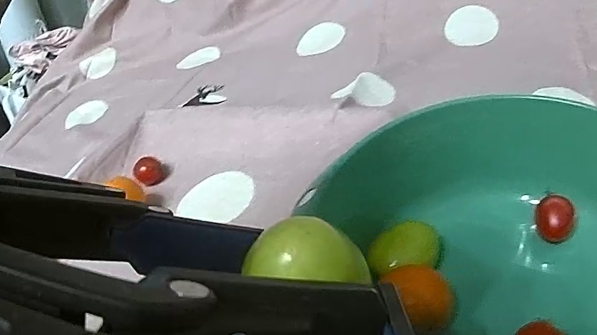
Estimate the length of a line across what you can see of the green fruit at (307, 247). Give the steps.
Physical size ≈ 2.7 cm
Opposite edges: (252, 244), (360, 251)
Apparent size = √((360 - 252)² + (251 - 244)²) = 108 px
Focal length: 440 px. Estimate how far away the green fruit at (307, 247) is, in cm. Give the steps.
Depth = focal length · physical size / apparent size = 440 · 2.7 / 108 = 11.0 cm
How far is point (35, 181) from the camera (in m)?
0.119
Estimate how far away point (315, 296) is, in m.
0.085
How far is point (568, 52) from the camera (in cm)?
42.1
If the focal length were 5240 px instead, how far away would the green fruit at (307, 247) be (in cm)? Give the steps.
Depth = focal length · physical size / apparent size = 5240 · 2.7 / 108 = 131.0 cm
